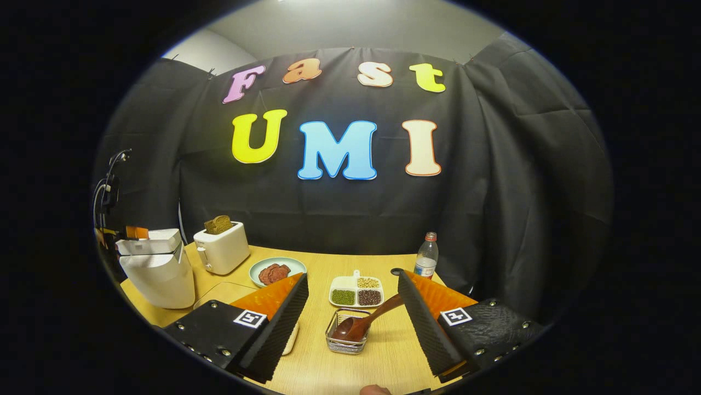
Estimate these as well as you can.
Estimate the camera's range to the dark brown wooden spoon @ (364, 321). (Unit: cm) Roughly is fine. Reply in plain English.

25cm.

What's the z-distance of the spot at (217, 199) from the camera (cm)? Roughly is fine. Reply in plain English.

That's 76cm.

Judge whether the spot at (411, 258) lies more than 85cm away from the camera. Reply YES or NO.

NO

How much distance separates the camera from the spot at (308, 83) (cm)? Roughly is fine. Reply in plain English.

Around 68cm.

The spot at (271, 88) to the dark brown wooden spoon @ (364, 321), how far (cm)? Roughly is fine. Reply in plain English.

The distance is about 114cm.

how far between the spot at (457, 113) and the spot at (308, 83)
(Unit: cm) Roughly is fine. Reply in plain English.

About 76cm.

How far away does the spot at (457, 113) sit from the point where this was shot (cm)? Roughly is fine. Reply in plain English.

It's 64cm away.

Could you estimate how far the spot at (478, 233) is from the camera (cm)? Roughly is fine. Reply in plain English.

62cm.

